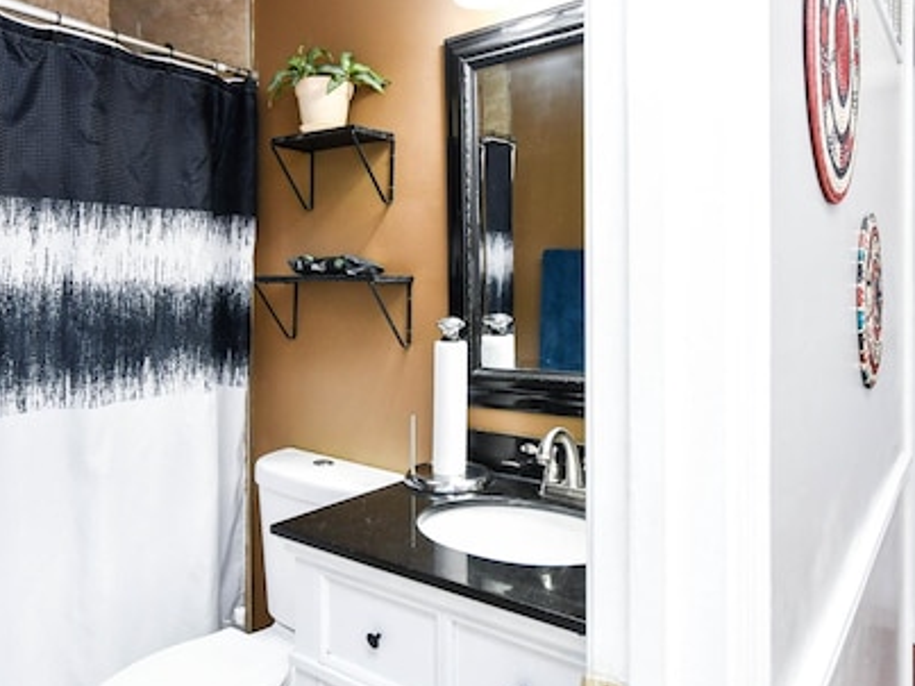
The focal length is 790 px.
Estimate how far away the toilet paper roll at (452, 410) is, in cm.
169.1
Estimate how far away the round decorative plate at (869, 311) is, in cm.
127.1
